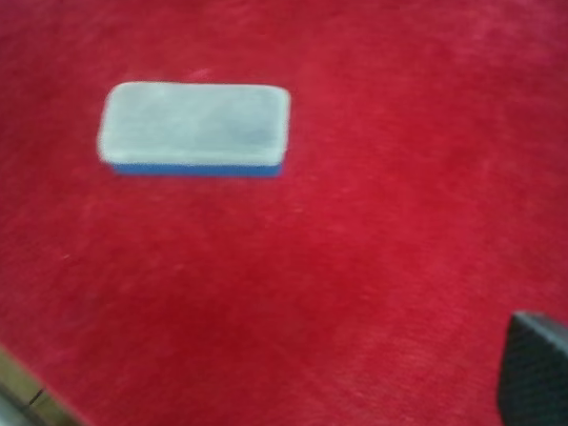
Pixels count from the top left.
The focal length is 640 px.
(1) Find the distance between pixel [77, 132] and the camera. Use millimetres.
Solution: 419 millimetres
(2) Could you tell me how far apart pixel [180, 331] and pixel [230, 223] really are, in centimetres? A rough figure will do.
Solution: 7 centimetres
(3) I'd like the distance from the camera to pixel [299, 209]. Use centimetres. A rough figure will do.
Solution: 39 centimetres
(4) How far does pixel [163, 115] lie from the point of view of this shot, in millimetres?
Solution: 393 millimetres
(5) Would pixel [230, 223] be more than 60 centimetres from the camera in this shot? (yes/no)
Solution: No
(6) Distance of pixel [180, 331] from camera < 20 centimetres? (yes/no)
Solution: No
